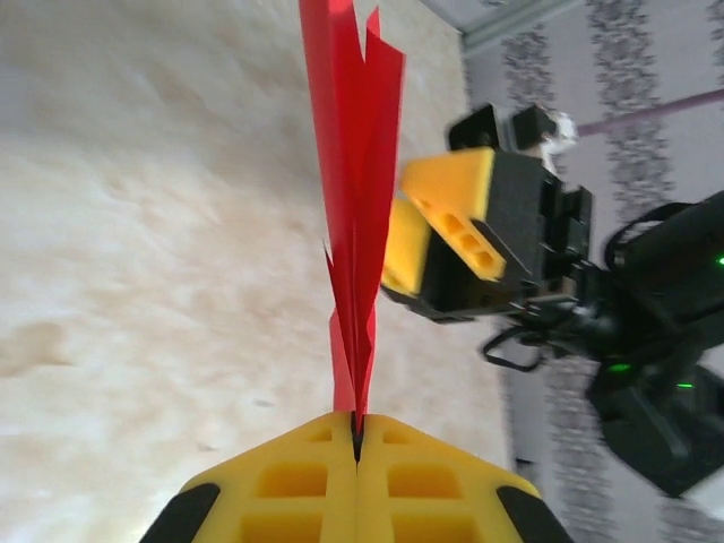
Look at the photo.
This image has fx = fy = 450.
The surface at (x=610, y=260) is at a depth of 26 cm.
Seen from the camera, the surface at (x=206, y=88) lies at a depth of 34 cm.
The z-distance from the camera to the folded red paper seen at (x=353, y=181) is 10 cm.
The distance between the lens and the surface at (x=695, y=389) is 25 cm.
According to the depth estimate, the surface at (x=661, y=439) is 24 cm from the camera.
